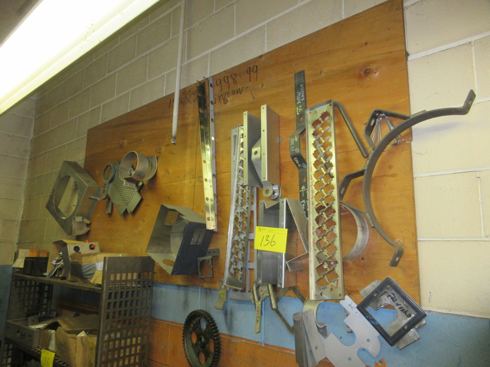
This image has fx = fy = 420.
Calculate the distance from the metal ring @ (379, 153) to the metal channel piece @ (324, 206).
0.27m.
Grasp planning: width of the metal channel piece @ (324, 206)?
0.11m.
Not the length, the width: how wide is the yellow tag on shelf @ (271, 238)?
0.12m.
